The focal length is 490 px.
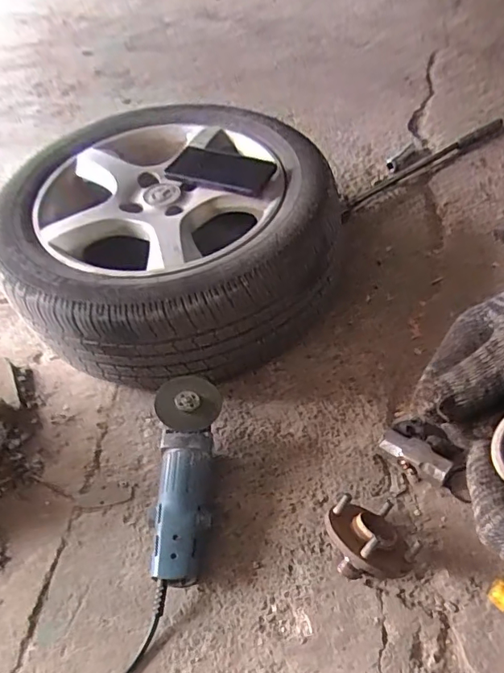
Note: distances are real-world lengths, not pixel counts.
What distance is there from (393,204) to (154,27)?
3.769ft

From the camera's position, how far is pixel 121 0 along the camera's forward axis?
2.011 m

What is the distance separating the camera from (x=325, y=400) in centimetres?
72.9

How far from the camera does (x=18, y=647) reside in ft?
1.774

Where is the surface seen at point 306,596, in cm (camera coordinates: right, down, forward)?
(6.3, 31.5, 52.3)

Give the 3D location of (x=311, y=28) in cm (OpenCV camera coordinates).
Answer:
(20.3, -83.2, 170.8)

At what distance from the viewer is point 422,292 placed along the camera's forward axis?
861mm

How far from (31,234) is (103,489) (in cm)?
38.5

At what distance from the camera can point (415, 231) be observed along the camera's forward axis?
98.1cm

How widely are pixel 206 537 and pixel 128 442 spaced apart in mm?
196

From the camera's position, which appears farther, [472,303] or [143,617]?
[472,303]

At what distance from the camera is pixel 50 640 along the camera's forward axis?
542 mm

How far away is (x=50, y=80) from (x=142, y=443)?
3.996 feet

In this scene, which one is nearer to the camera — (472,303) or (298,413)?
(298,413)

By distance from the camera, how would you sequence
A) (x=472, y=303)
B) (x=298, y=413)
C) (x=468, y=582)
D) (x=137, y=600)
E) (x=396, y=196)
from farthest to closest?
1. (x=396, y=196)
2. (x=472, y=303)
3. (x=298, y=413)
4. (x=137, y=600)
5. (x=468, y=582)

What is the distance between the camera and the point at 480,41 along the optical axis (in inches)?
60.08

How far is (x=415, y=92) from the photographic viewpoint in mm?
1363

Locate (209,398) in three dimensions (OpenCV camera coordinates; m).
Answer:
(-0.053, 0.094, 0.668)

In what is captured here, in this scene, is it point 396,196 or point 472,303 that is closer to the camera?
point 472,303

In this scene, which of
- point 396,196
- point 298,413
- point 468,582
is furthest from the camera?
point 396,196

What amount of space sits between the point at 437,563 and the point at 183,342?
0.445 metres

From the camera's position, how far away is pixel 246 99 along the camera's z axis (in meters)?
1.451

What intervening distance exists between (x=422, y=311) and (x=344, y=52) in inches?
38.05
